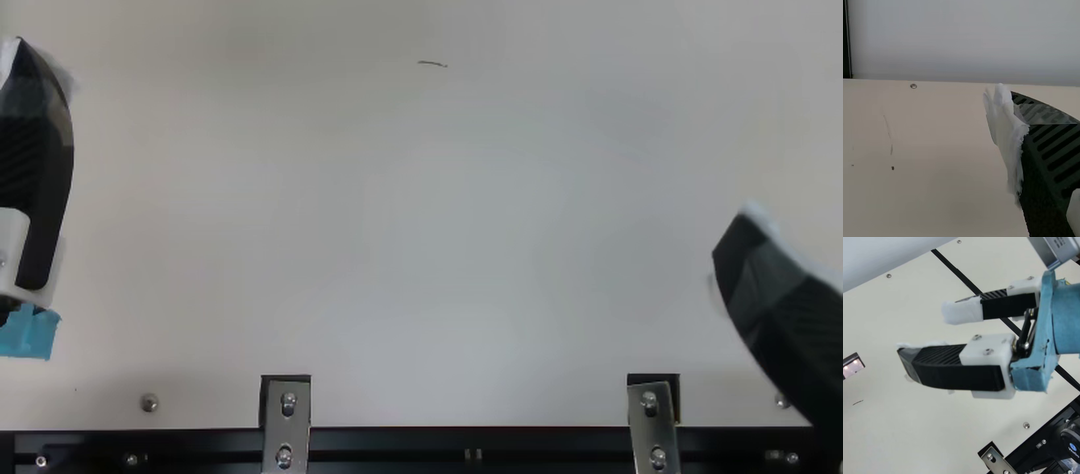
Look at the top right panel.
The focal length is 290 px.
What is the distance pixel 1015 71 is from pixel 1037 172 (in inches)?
23.70

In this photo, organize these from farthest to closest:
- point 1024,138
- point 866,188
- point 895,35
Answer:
point 895,35
point 866,188
point 1024,138

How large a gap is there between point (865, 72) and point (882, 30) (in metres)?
0.106

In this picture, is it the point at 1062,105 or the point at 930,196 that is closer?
the point at 930,196

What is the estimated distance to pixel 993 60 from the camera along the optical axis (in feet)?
2.104

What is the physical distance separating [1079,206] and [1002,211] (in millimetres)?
364

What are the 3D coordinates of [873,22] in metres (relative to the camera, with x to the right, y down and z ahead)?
(-0.173, -0.191, 0.540)

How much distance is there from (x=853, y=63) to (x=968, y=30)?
0.256 meters

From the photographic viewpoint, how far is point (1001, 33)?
1.967 ft

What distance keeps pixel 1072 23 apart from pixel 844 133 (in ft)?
1.659

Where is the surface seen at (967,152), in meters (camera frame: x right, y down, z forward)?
(0.010, 0.055, 0.479)

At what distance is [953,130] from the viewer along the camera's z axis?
0.509 meters

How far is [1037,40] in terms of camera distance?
625mm

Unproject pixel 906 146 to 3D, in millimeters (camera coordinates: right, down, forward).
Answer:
(-90, 45, 463)

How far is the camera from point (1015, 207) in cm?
42.3

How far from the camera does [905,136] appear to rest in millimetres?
478

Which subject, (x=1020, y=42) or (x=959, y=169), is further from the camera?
(x=1020, y=42)

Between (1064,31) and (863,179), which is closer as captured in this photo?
(863,179)

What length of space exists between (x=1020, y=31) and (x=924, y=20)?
204mm

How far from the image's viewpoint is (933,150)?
468 mm

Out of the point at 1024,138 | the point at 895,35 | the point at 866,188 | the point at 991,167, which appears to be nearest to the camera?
the point at 1024,138

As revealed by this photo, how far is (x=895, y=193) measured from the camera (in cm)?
40.0

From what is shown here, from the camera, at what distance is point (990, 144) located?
1.646ft
